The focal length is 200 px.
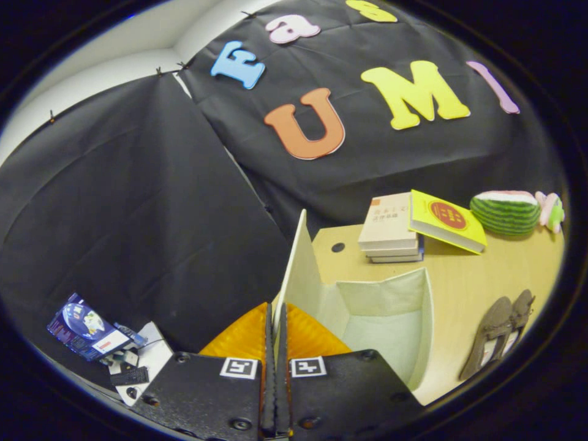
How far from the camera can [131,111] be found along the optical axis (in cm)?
55.2

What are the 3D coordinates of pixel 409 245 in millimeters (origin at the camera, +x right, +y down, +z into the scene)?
(320, 77, 472)

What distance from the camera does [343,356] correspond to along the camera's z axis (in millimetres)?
66

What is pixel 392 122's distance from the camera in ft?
1.834

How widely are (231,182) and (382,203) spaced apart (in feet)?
2.227

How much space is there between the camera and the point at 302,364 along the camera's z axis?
0.063 meters

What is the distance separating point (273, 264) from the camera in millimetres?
1038

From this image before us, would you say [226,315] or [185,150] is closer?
[185,150]

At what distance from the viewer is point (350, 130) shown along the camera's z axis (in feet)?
2.147

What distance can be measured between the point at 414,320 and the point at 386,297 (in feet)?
0.402

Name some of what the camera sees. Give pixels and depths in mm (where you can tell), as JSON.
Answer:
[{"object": "table", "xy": [463, 275]}, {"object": "white storage box", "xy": [414, 318], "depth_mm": 341}, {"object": "yellow book", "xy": [448, 220]}, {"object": "watermelon plush", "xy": [506, 211]}, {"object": "pink toy", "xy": [549, 208]}, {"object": "blue carton", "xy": [87, 327]}]

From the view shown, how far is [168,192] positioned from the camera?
28.77 inches

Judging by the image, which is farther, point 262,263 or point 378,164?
point 262,263

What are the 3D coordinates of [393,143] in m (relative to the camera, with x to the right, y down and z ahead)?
(0.375, -0.322, 0.607)

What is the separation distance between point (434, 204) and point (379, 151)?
0.307 metres

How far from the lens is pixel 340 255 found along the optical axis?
72.3cm

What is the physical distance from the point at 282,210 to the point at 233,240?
1.010ft

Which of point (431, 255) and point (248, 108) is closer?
point (431, 255)
